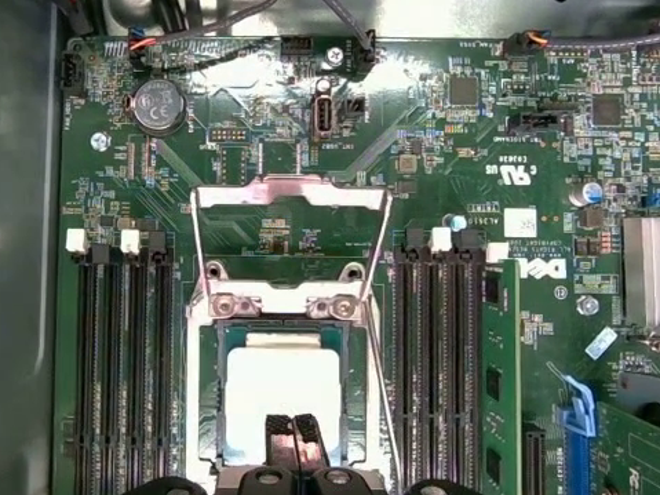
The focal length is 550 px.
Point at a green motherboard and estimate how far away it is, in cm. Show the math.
Position in the image: (517, 166)
Opposite edges: (58, 277), (627, 288)
Size in the image = sqrt((627 - 58)**2 + (288 - 277)**2) = 569 px
Real size ~ 22.7 cm
Depth = focal length * real size / size in the image = 550 * 22.7 / 569 = 21.9 cm
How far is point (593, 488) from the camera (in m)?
0.200
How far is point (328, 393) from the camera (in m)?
0.206
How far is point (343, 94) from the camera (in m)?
0.221
